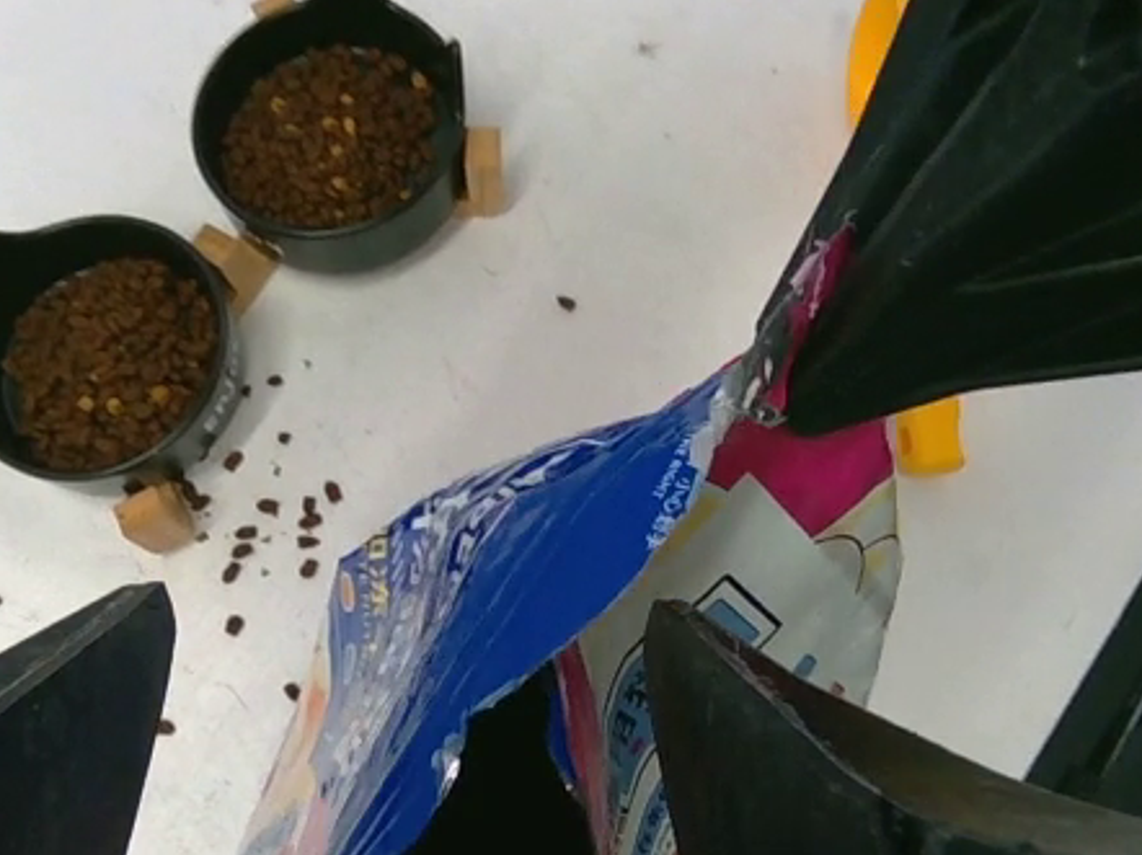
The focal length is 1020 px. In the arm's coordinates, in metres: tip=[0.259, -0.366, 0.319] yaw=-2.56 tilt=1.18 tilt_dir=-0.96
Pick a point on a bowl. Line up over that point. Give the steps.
Bowl: pixel (9, 269)
Where the gripper would land: (498, 745)
Error right in the image ≈ -0.216 m
Error up in the image ≈ 0.204 m
Image right, in the arm's axes = (cos(yaw), sin(yaw)) = (cos(-2.56), sin(-2.56)) = (-0.836, -0.549)
Image up, in the arm's axes = (-sin(yaw), cos(yaw)) = (0.549, -0.836)
Move = error right * image right + error up * image up = -0.216 * (-0.836, -0.549) + 0.204 * (0.549, -0.836) = (0.293, -0.052) m
Goal = tip + move = (0.259, -0.366) + (0.293, -0.052) = (0.552, -0.418) m
Distance to move = sqrt(0.293^2 + (-0.052)^2) = 0.298 m
Already lined up (within 0.02 m)? 0.298 >= 0.02, so no
